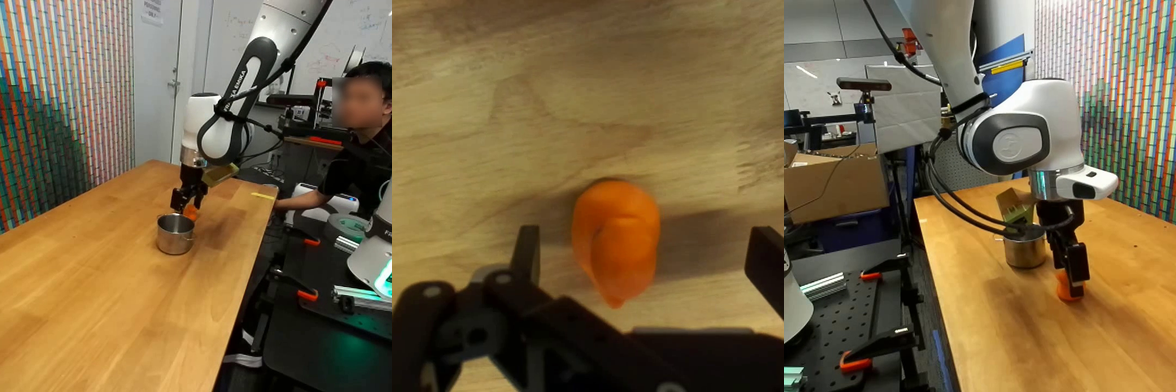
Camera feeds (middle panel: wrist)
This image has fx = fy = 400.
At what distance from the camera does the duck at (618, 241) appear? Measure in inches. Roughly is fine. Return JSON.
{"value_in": 6}
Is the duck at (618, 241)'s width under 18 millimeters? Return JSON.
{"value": false}
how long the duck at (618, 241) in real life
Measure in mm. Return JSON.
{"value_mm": 49}
